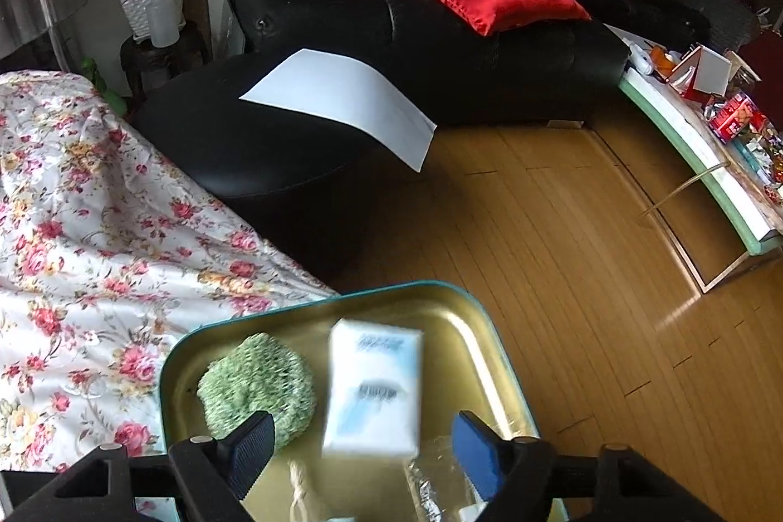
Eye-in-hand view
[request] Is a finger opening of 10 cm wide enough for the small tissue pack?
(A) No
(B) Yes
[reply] B
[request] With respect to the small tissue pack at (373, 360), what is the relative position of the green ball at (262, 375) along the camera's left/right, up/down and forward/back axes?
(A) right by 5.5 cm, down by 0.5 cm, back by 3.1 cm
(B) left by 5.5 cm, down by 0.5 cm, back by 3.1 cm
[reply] B
